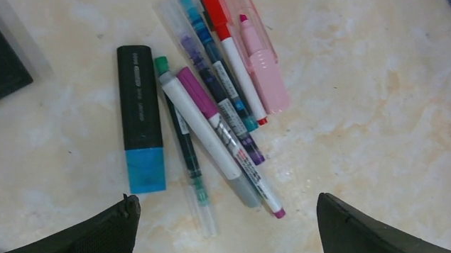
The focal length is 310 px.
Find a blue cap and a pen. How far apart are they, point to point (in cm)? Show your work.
Blue cap: pixel (144, 158), depth ≈ 21.6 cm
Pen: pixel (205, 104), depth ≈ 22.8 cm
Difference in the image plane ≈ 5.8 cm
Depth difference = 22.8 - 21.6 = 1.2 cm
Total distance = √(difference in the image plane² + depth difference²) = √(5.8² + 1.2²) = 5.9 cm
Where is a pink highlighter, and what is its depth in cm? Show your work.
Location: (255, 47)
Edges: (241, 55), (271, 42)
Span in the image = √((271 - 241)² + (55 - 42)²) = 33 px
Actual span ≈ 2.6 cm
Depth = focal length × actual span / span in the image = 310 × 2.6 / 33 = 24.4 cm
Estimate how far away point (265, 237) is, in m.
0.260
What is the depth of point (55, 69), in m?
0.213
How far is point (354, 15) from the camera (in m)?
0.264
